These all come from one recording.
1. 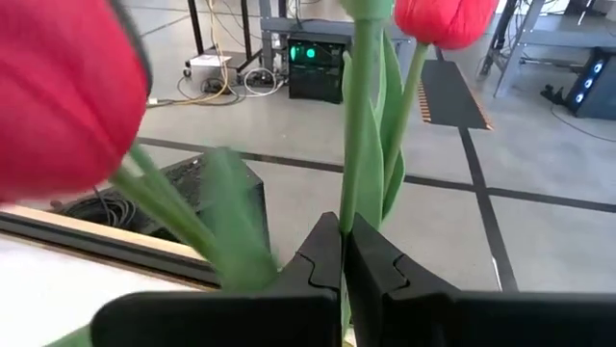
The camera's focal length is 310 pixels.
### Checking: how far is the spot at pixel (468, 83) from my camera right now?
296 cm

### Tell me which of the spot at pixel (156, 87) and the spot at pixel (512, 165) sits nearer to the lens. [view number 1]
the spot at pixel (512, 165)

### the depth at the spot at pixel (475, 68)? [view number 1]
328 cm

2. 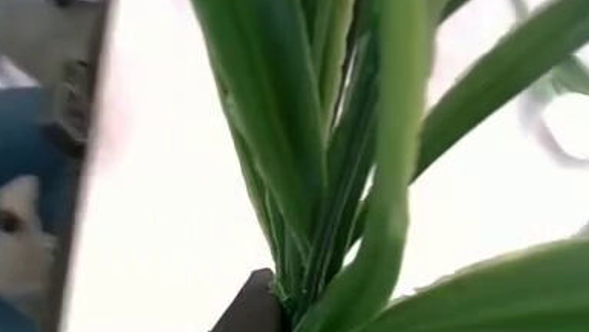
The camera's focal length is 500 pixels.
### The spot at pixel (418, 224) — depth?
37 cm

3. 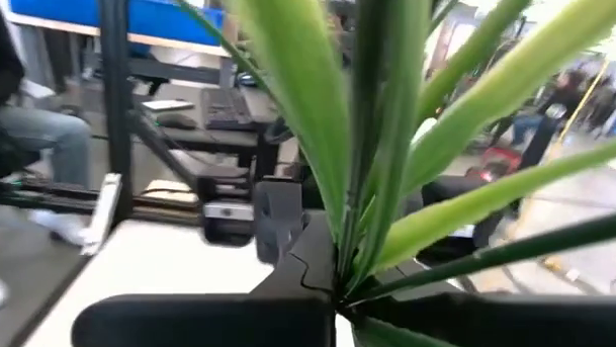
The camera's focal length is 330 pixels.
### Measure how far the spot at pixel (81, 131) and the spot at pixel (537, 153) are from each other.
327 cm

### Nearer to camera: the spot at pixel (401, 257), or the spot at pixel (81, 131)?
the spot at pixel (401, 257)

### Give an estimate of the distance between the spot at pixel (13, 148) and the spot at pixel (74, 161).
98 cm

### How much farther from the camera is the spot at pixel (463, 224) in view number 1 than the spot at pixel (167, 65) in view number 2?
105 cm

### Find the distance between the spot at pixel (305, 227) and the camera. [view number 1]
153 cm

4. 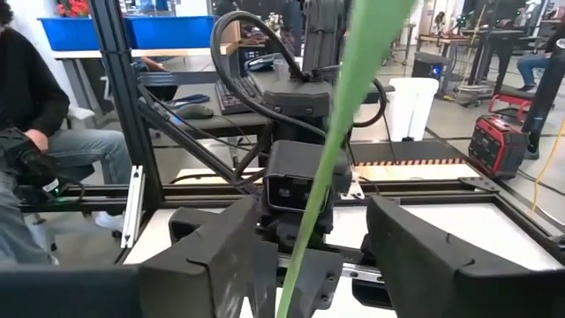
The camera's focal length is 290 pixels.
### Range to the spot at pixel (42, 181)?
59 cm

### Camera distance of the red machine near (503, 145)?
218 cm

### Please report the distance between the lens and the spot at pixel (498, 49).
367 cm

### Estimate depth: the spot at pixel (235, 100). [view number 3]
122 cm

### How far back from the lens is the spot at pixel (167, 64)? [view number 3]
221 cm

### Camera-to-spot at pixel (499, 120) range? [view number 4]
242 cm

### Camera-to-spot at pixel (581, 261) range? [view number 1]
137 cm

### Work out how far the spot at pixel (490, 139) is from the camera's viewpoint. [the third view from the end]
40 cm

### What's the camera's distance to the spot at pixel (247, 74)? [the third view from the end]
9 cm

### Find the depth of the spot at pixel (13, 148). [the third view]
64 cm

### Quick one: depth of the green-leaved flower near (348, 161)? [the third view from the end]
9 cm

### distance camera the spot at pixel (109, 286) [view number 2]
38 cm

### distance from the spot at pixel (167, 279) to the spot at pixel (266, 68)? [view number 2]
32 cm

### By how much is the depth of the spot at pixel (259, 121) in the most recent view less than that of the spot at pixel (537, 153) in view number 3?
187 cm

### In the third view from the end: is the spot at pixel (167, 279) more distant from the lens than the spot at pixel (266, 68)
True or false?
true

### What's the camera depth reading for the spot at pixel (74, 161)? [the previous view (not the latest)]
149 cm

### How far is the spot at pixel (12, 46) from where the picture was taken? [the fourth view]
121 cm

